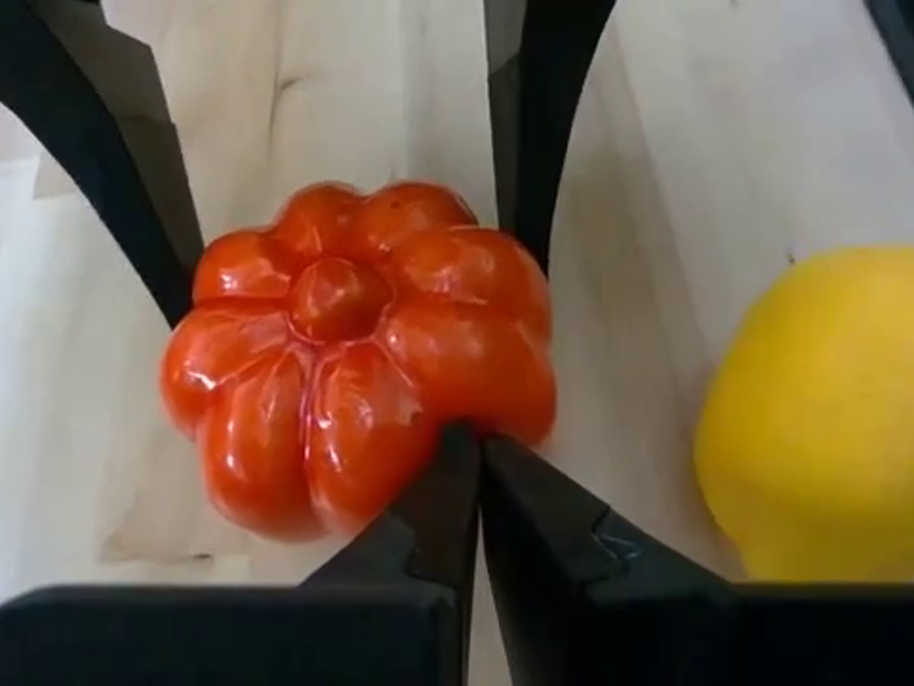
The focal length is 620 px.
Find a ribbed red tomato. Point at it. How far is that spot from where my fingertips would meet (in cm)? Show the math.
Where the fingertips would meet: pixel (477, 456), depth ≈ 11.0 cm
Ribbed red tomato: pixel (362, 334), depth ≈ 10.4 cm
Forward = object depth − fingertip depth = 10.4 − 11.0 = -0.6 cm
Right of the fingertips ≈ -2.0 cm
Down from the fingertips ≈ -2.1 cm
Total distance = √(forward² + right² + down²) = √((-0.6)² + (-2.0)² + (-2.1)²) = 3.0 cm
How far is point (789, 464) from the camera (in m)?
0.100
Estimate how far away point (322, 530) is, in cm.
10.4
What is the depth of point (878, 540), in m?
0.093
